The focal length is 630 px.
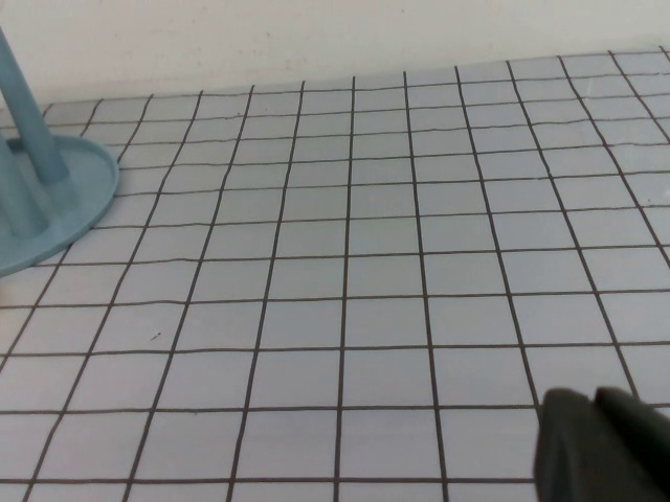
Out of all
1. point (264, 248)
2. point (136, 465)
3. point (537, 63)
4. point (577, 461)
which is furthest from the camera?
point (537, 63)

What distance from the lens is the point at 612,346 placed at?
1.045 ft

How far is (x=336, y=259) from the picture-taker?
0.379 meters

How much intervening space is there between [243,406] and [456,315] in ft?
0.402

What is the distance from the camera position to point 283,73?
0.557 metres

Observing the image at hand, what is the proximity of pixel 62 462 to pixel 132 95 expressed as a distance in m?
0.358

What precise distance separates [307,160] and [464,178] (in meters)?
0.113

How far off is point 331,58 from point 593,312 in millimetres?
325

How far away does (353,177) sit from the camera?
44.3 cm

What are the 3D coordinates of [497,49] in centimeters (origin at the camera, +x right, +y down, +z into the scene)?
(14.9, -18.3, 55.5)

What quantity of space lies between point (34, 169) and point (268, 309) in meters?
0.233

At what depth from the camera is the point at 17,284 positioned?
1.239 ft

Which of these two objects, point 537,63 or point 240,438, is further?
point 537,63

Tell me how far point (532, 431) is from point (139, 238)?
25.8 cm

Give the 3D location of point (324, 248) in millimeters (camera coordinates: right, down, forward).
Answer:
(-2, -6, 387)

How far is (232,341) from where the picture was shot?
0.335m

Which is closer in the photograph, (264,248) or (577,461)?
(577,461)

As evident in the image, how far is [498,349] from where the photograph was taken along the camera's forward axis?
12.62 inches

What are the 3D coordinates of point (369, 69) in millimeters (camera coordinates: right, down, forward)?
(37, -167, 559)

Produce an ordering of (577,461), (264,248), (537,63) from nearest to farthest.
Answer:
(577,461)
(264,248)
(537,63)

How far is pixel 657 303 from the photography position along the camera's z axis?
1.112 feet

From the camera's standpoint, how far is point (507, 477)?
27.0 cm
